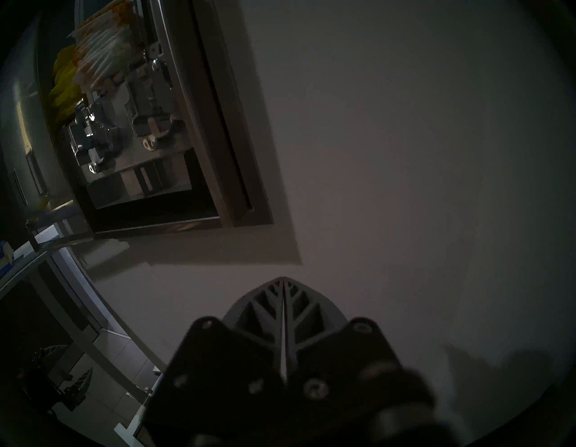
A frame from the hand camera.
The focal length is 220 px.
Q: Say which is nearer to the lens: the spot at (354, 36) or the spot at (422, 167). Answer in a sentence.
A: I'd say the spot at (354, 36).
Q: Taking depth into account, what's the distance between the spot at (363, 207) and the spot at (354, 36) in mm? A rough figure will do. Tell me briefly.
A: Close to 172 mm.
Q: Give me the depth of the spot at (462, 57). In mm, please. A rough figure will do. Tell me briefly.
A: 154 mm.
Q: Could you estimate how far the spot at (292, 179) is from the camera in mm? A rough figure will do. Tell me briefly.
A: About 255 mm.
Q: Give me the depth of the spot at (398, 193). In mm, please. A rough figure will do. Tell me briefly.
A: 230 mm or so.
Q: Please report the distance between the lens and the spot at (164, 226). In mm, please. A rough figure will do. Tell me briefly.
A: 273 mm, roughly.
